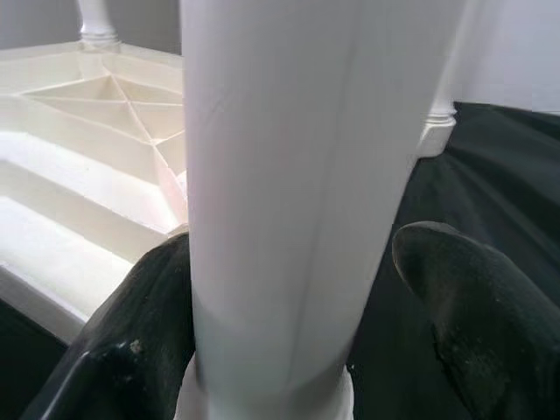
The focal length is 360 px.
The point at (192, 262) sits 2.6 in from the camera.
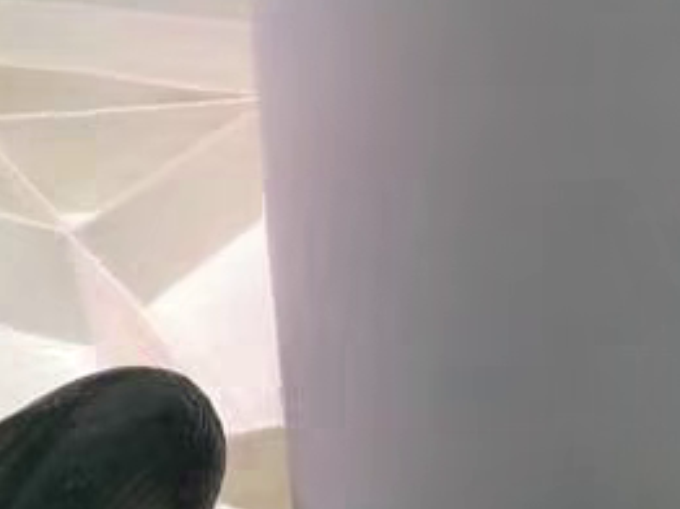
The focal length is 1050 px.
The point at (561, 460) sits 2.6 in from the camera.
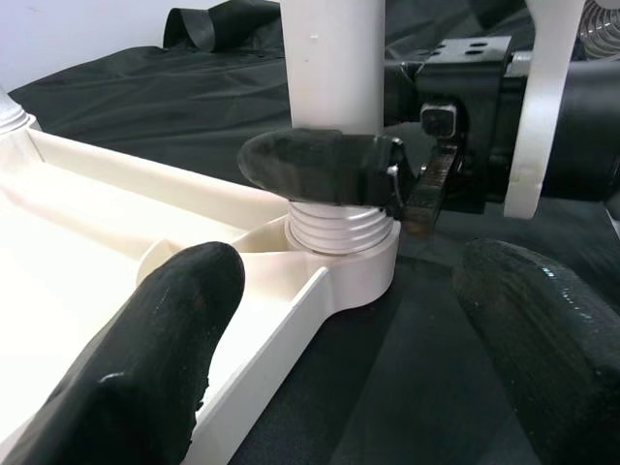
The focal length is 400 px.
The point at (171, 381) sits 2.5 in from the camera.
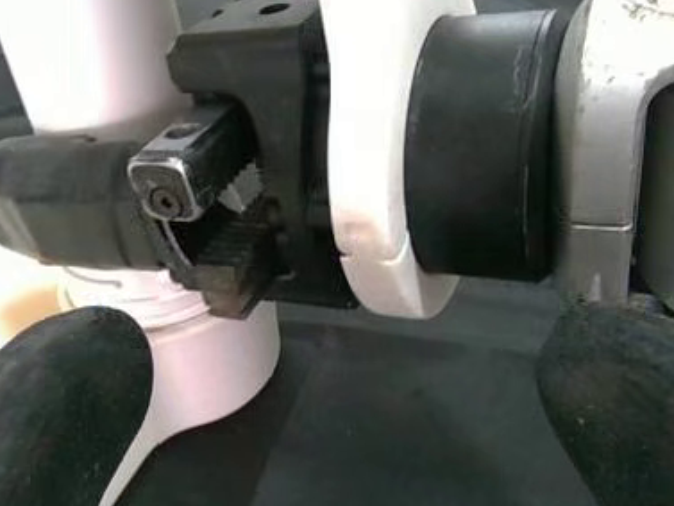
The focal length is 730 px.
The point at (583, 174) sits 4.0 in from the camera.
